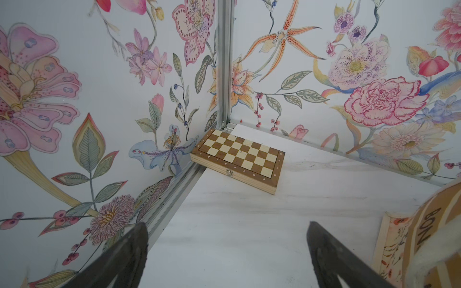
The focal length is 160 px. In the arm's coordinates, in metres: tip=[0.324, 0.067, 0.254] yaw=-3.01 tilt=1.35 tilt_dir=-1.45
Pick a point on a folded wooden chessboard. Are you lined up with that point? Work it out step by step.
Folded wooden chessboard: pixel (239, 157)
Spot straight below the gripper: below the image
Offset right in the image ≈ 0.040 m
Offset up in the image ≈ 0.269 m
Image right, in the arm's axes = (cos(yaw), sin(yaw)) = (cos(-3.01), sin(-3.01)) = (-0.991, -0.131)
Image up, in the arm's axes = (-sin(yaw), cos(yaw)) = (0.131, -0.991)
Move = offset right × image right + offset up × image up = 0.040 × (-0.991, -0.131) + 0.269 × (0.131, -0.991) = (-0.004, -0.272) m
Target = tip + move = (0.324, 0.067) + (-0.004, -0.272) = (0.320, -0.205) m
Distance to move = √((-0.004)² + (-0.272)²) = 0.272 m
Lined up (within 0.02 m)? 0.272 ≥ 0.02, so no
